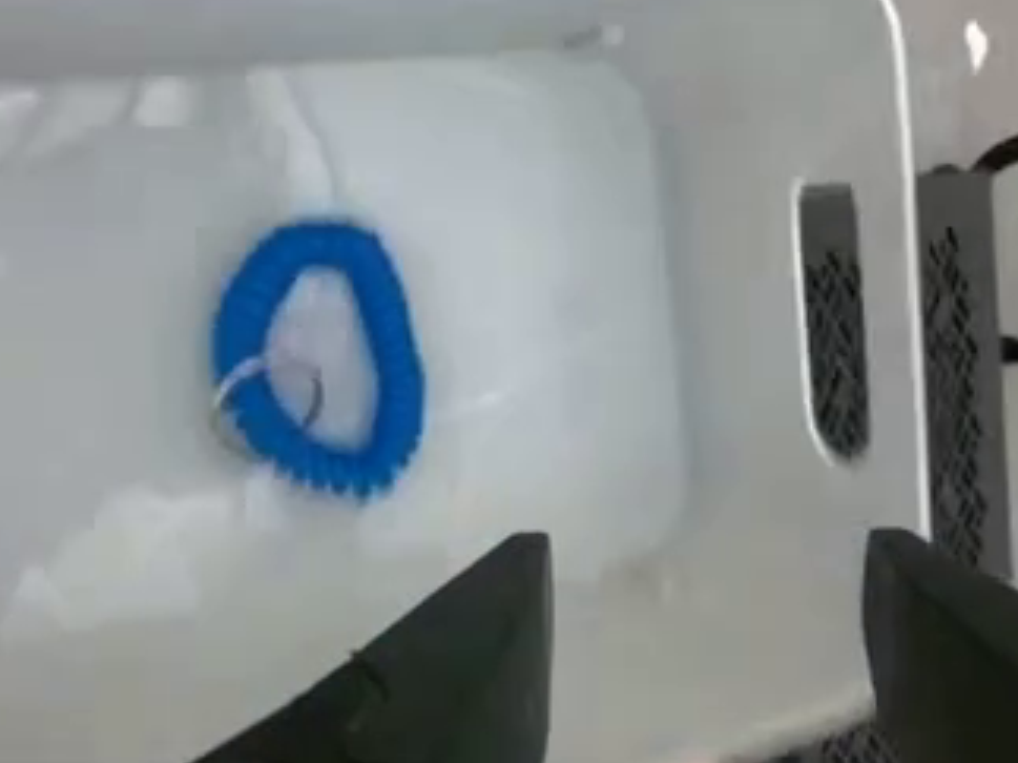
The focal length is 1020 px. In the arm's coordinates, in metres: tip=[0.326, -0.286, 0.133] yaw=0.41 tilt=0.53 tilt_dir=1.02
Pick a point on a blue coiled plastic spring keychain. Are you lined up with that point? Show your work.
Blue coiled plastic spring keychain: pixel (351, 471)
Going straight down, the gripper lands at: (411, 449)
Offset right in the image ≈ -0.012 m
Offset up in the image ≈ -0.005 m
Image right, in the arm's axes = (cos(yaw), sin(yaw)) = (cos(0.41), sin(0.41)) = (0.917, 0.399)
Image up, in the arm's axes = (-sin(yaw), cos(yaw)) = (-0.399, 0.917)
Move = offset right × image right + offset up × image up = -0.012 × (0.917, 0.399) + (-0.005) × (-0.399, 0.917) = (-0.009, -0.009) m
Goal = tip + move = (0.326, -0.286) + (-0.009, -0.009) = (0.317, -0.295) m
Distance to move = √((-0.009)² + (-0.009)²) = 0.013 m
Lined up (within 0.02 m)? 0.013 < 0.02, so yes
